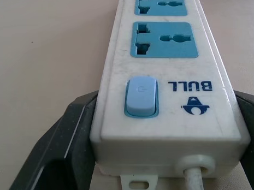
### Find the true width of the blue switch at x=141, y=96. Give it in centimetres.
about 1.2 cm

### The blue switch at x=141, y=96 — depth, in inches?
about 3.1 in

